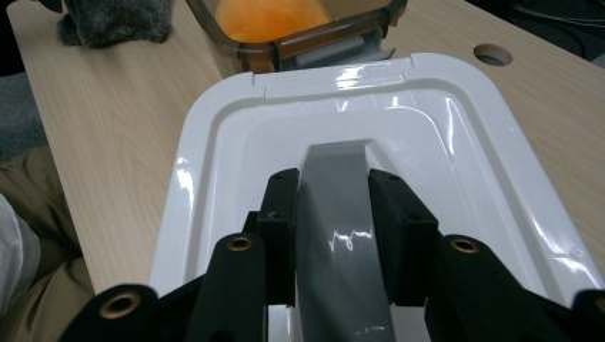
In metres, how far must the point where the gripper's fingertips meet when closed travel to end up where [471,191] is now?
0.075

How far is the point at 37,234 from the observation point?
40.1 cm

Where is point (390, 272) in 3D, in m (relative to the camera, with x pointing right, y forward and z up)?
(0.022, 0.077, -0.025)

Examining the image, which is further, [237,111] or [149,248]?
[149,248]

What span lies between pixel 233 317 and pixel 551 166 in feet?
1.203

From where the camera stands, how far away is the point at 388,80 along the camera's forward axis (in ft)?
0.589

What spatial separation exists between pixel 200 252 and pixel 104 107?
0.324 metres

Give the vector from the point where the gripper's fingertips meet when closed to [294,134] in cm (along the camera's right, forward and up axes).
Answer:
(-1.3, 5.9, 2.7)

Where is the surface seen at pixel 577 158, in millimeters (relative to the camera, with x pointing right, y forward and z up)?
(278, 312, 12)

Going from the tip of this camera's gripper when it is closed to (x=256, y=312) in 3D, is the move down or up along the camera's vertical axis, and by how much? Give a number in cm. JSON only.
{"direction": "down", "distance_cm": 1.6}

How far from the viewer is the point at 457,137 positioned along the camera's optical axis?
163mm

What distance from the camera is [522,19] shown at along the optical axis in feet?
5.581

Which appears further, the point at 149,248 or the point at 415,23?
the point at 415,23

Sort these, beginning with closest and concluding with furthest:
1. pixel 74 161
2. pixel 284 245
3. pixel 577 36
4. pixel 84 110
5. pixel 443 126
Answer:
pixel 284 245
pixel 443 126
pixel 74 161
pixel 84 110
pixel 577 36

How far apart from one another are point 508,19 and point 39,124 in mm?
2347

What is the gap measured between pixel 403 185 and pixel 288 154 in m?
0.087

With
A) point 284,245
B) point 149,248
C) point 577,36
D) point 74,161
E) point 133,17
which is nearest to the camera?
point 284,245

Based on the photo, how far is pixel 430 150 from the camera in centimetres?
16.1

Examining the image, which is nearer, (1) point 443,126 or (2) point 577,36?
(1) point 443,126

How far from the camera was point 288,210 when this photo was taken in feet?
0.247

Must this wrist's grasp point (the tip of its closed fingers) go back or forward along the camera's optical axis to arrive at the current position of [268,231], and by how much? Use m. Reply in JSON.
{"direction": "back", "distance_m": 0.041}

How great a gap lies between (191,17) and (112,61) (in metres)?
0.138

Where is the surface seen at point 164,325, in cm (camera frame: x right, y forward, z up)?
(-2.7, 6.0, -3.0)

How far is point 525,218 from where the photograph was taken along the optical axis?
0.116 meters

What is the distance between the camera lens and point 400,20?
0.460 meters

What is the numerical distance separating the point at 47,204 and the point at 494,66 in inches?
24.20

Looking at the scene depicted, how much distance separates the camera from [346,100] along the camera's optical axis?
181 millimetres
